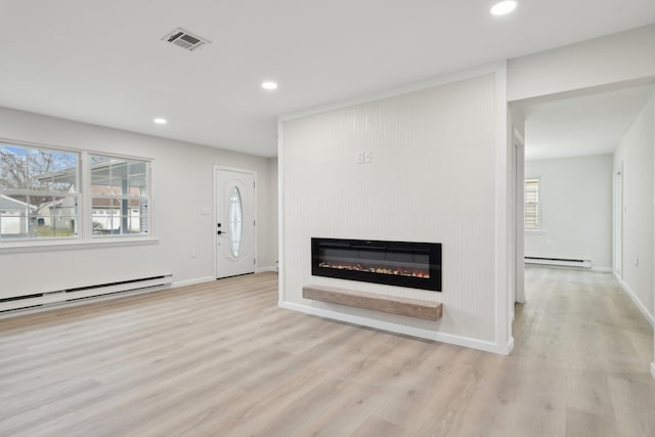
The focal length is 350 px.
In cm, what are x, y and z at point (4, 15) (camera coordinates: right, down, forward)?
(-201, -126, 219)

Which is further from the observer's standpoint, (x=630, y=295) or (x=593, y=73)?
(x=630, y=295)

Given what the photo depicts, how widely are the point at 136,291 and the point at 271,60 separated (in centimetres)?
402

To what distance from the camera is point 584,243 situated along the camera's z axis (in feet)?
24.0

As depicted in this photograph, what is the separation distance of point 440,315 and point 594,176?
6327mm

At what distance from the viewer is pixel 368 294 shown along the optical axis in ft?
11.7

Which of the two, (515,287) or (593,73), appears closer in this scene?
(593,73)

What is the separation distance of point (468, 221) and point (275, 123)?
290 centimetres

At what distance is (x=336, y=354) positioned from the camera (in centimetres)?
291

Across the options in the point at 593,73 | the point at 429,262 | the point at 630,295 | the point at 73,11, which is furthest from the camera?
the point at 630,295

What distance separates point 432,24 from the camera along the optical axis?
234 cm

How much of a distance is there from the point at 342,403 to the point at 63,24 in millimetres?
3009

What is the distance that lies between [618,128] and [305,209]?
15.0 ft

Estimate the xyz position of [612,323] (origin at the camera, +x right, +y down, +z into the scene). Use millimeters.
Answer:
(2959, 1094, 3656)

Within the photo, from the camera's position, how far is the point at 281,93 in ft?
12.0

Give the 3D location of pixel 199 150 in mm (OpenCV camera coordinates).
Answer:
(-2219, -1167, 6086)

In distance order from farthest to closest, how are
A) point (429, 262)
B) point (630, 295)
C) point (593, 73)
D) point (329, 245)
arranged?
point (630, 295)
point (329, 245)
point (429, 262)
point (593, 73)

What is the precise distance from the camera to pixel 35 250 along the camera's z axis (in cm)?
422

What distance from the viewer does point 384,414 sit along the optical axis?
2.02 m

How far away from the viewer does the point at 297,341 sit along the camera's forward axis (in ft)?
10.5

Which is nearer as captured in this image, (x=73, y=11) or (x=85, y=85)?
(x=73, y=11)

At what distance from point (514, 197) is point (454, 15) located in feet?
9.29

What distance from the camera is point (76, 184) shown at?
4.67 meters
